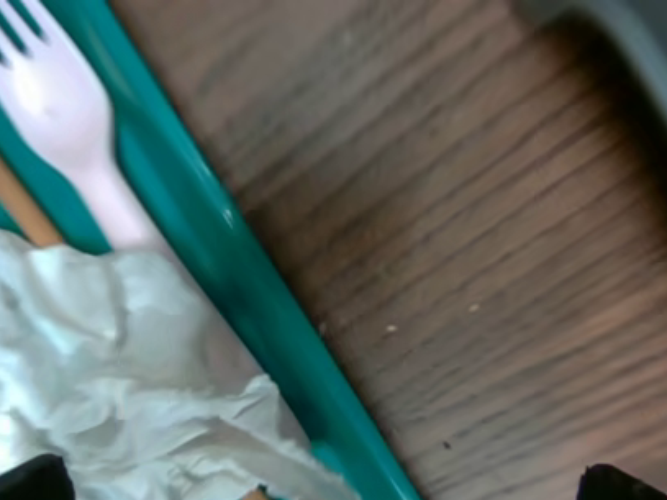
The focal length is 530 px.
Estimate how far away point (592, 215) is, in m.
0.154
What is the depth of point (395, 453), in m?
0.168
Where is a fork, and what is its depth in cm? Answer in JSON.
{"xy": [38, 74], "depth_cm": 13.3}
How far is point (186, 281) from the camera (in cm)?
13.4
